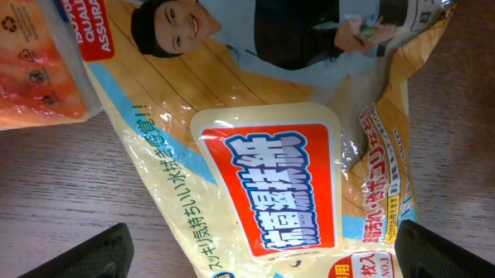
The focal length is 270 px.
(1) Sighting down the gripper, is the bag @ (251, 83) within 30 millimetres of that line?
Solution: no
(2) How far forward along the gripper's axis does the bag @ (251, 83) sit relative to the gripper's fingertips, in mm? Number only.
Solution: 8
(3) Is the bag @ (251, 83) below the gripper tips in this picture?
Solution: no
